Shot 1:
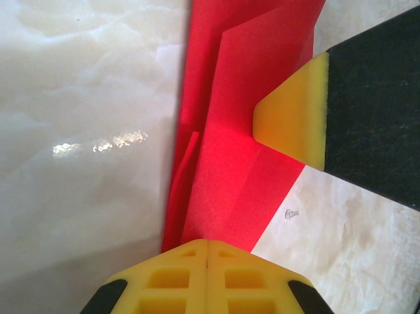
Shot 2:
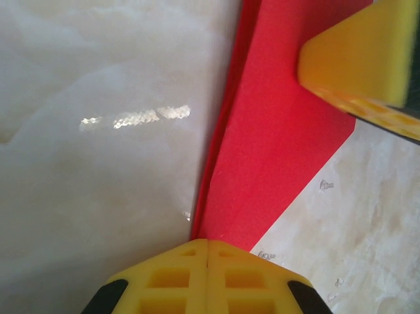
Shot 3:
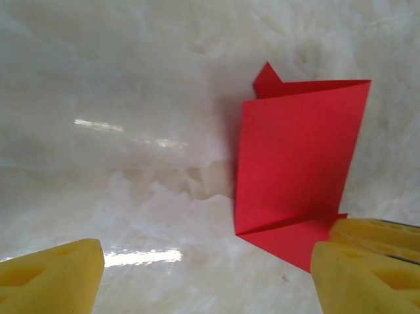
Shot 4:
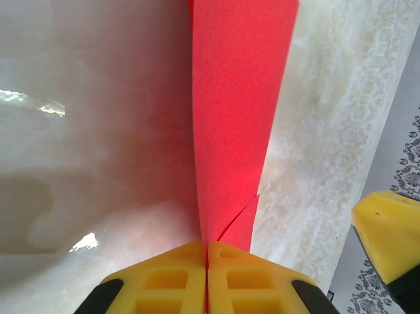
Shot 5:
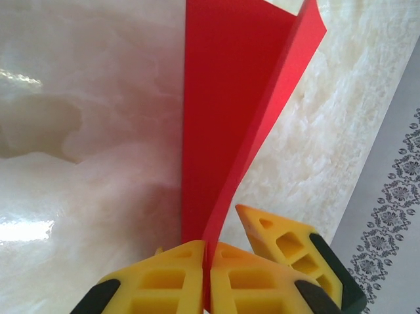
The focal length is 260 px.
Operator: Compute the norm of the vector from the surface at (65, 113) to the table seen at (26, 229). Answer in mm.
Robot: 53 millimeters.
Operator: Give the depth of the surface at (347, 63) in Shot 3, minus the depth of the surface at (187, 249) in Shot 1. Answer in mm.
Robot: 132 millimeters.
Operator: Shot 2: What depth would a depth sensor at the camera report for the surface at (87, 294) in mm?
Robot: 73 millimeters.
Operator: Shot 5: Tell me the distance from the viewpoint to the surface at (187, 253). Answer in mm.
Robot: 81 millimeters.
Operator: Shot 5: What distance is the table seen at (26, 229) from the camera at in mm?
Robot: 111 millimeters.
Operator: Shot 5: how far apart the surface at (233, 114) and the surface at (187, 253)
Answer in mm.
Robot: 97 millimeters.
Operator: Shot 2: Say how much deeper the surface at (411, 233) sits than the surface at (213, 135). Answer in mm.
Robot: 143 millimeters.
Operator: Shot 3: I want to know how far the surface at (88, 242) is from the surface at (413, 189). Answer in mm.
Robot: 418 millimeters.
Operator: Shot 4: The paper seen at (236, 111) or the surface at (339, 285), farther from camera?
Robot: The surface at (339, 285).
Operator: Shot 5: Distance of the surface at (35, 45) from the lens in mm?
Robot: 92 millimeters.
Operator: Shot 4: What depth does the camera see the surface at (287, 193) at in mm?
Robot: 217 millimeters.
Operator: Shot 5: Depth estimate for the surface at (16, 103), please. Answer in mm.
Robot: 94 millimeters.
